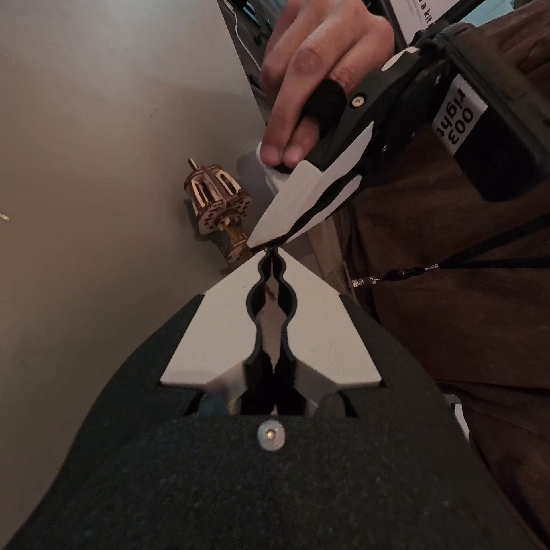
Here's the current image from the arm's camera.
Prompt: the spot at pixel <532, 350> or the grey table located at <89, 208> nearer to camera
Response: The grey table located at <89, 208>

Prompt: what is distance of the small wooden model located at <217, 205> to the camera
(Unit: centimetres)
Response: ~15.0 centimetres

Prompt: The spot at pixel <334, 26> — depth? (Unit: centimetres)
Response: ~12.9 centimetres

Prompt: is the spot at pixel <155, 395> further away than 10 centimetres from cam
Answer yes or no.
Response: No

Prompt: So how far away from us is the spot at pixel <353, 277> in this picture? (Unit: centimetres)
Response: ~43.8 centimetres

